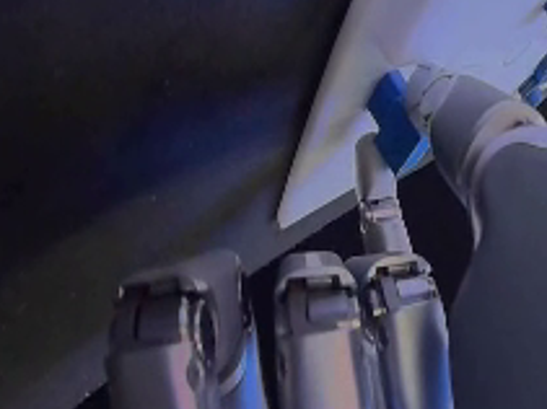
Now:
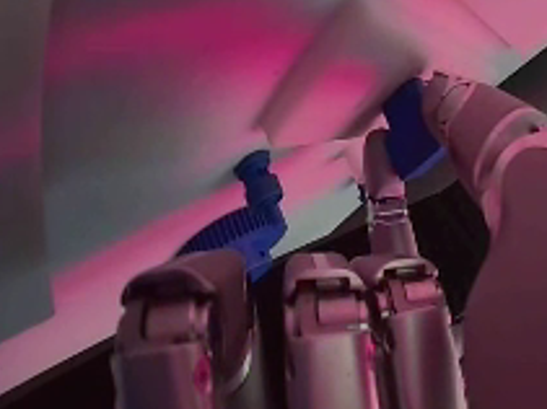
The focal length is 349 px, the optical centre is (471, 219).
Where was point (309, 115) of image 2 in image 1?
out of view
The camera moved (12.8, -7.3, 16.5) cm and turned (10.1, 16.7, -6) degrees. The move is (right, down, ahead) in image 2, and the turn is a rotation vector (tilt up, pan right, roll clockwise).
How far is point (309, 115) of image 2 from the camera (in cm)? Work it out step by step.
In image 1: out of view, so can't triangulate
Depth ≈ 10.7 cm
